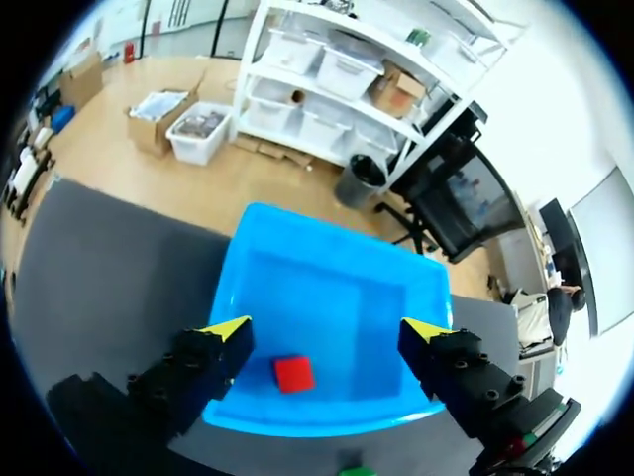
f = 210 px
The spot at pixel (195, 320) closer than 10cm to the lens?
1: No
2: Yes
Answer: 1: No
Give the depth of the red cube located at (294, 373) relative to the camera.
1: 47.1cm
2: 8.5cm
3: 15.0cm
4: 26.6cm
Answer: 3: 15.0cm
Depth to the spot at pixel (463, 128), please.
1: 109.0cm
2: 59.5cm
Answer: 1: 109.0cm
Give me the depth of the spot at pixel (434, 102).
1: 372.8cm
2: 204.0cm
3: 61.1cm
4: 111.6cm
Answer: 4: 111.6cm
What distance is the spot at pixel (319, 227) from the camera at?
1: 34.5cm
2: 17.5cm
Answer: 2: 17.5cm
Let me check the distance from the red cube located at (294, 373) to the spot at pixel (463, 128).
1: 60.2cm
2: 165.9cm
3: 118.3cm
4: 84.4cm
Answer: 2: 165.9cm
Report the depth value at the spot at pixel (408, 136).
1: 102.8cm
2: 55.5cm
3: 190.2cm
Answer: 1: 102.8cm
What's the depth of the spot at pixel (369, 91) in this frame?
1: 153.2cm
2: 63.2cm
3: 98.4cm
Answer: 3: 98.4cm
